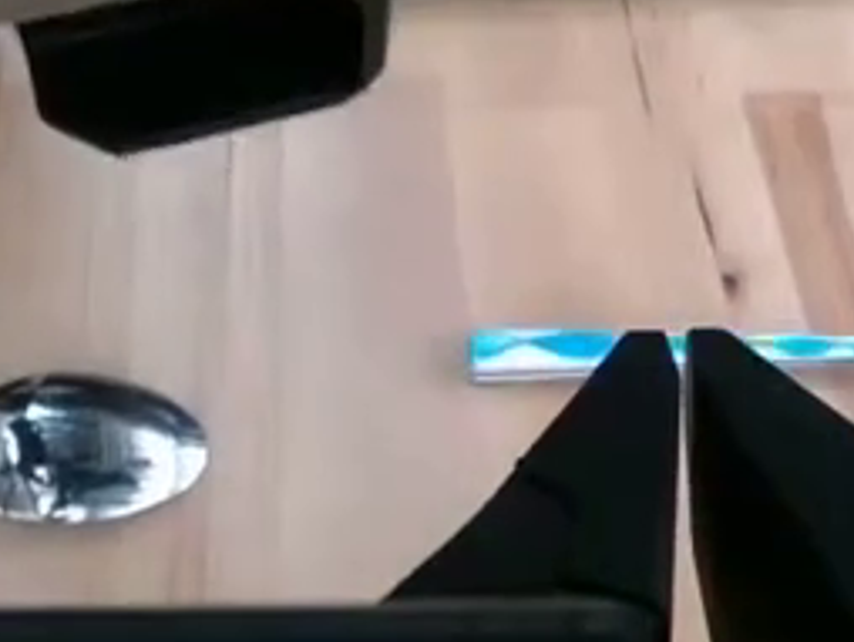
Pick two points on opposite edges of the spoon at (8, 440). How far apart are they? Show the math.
Actual size ≈ 2.8 cm
Opposite edges: (8, 384), (8, 515)
Apparent size = 515 - 384 = 131 px
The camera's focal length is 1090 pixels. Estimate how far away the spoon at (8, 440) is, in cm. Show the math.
Depth = focal length · actual size / apparent size = 1090 · 2.8 / 131 = 23.3 cm
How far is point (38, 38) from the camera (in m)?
0.106
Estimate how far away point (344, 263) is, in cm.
28.2
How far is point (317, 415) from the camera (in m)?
0.258
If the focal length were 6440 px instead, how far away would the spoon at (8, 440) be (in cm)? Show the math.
Depth = focal length · actual size / apparent size = 6440 · 2.8 / 131 = 137.6 cm
